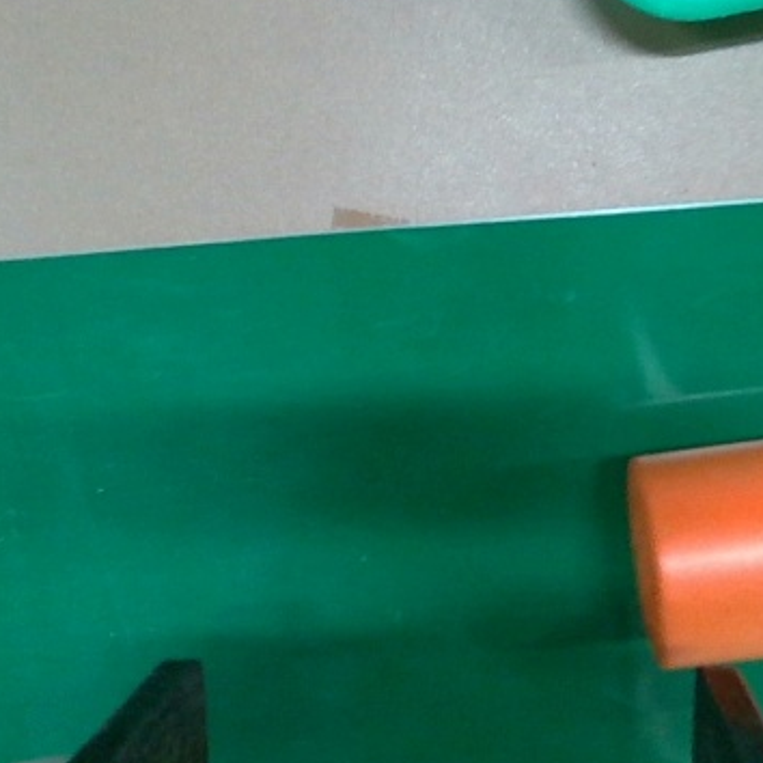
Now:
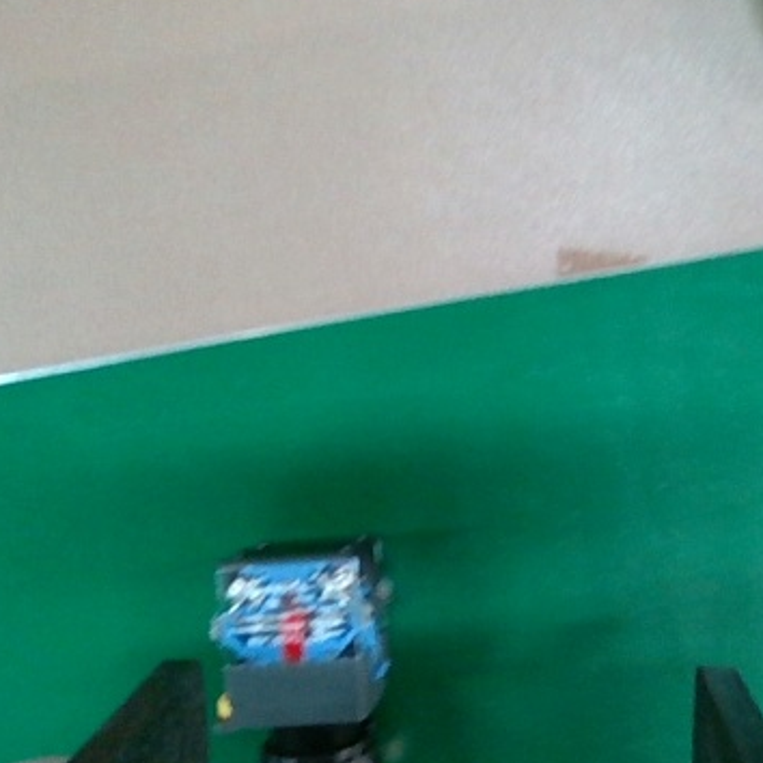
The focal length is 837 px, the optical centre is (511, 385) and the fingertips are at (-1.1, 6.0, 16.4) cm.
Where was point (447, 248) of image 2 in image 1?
[214, 196]
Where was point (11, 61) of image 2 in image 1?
out of view
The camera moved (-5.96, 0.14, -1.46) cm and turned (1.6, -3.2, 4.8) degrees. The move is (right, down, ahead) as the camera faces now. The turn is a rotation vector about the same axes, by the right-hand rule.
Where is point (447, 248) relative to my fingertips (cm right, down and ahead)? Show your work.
Match in image 1: (214, 196)
Lens distortion: small
Corrected for the turn = (214, 196) rotated by (-1.6, 3.2, -4.8) degrees = (254, 247)
Disparity in x = 254 − 447 = -193 px
Pixels from centre = 254 − 511 = -257 px
Depth = (focal length × move right − pixels from centre × move ahead) / disparity = (837 × (-5.96) − (-257) × (-1.46)) / (-193) = (-4988.52 − 375.22) / (-193) = -5363.74 / (-193) = 27.8 cm
Right of the camera = (x − centre x) × depth / focal length = (447 − 511) × 27.8 / 837 = -2.1 cm
Down from the camera = (y − centre y) × depth / focal length = (248 − 385) × 27.8 / 837 = -4.6 cm
From the fingertips = (right, down, depth) − fingertips = (-2.1, -4.6, 27.8) − (-1.1, 6.0, 16.4) = (-1.0, -10.6, 11.4) cm
Would the fingertips close on that exact spot? no
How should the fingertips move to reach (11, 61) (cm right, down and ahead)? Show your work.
Match in image 1: out of view, so can't triangulate
Estimated depth ≈ 27.7 cm
Right of the camera ≈ -16.8 cm
Down from the camera ≈ -10.9 cm
From the fingertips = (right, down, depth) − fingertips = (-16.8, -10.9, 27.7) − (-1.1, 6.0, 16.4) = (-15.7, -16.9, 11.3) cm
Would the fingertips close on that exact spot? no
